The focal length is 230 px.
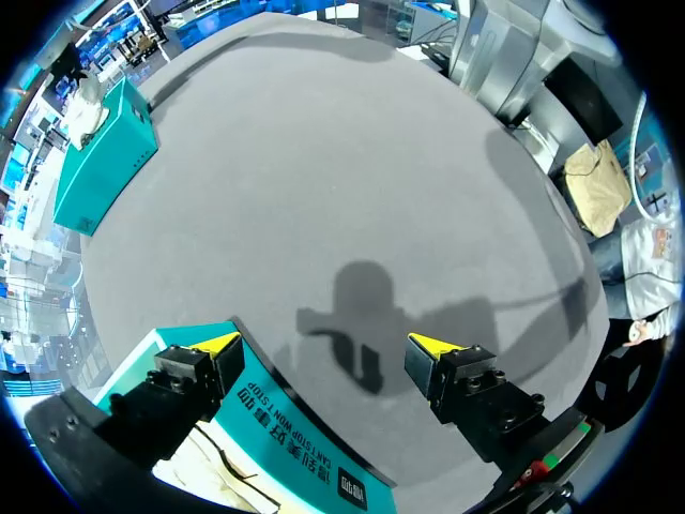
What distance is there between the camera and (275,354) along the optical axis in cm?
25.9

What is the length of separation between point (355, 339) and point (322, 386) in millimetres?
74

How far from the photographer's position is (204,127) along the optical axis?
0.339 metres

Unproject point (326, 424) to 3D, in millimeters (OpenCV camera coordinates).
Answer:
(-11, 221, 238)

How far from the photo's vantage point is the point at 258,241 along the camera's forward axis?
0.947 feet

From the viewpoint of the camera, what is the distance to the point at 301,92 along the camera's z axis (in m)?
0.343

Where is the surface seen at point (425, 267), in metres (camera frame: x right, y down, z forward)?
(0.115, 0.014, 0.274)

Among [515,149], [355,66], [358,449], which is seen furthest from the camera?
[355,66]

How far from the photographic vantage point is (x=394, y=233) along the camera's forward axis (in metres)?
0.284

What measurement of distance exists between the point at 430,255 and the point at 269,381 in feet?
0.845

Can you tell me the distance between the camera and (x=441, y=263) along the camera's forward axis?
0.898 feet

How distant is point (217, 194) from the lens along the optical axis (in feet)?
1.004

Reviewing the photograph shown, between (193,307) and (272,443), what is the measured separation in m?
0.218

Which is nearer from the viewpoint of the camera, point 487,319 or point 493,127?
point 487,319

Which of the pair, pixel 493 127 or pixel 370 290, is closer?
pixel 370 290

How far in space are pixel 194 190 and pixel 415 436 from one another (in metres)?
0.506

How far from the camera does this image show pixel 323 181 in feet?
0.991
